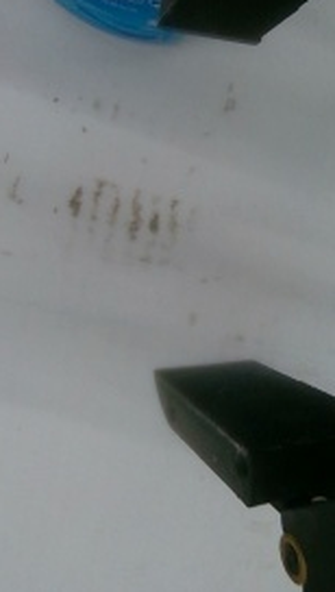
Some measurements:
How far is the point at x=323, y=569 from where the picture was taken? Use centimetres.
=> It's 6.8 cm away.
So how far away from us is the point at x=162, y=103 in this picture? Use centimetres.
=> Its depth is about 25.4 cm.
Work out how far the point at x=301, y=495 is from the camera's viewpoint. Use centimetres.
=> That's 7.6 cm.
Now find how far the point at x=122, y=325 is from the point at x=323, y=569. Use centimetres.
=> That's roughly 21.5 cm.
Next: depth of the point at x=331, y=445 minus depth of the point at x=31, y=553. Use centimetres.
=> Around -22.0 cm, I think.
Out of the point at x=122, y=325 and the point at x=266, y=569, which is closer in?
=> The point at x=122, y=325.
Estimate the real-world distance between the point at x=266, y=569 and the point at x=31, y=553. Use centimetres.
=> It comes to 14.9 cm.
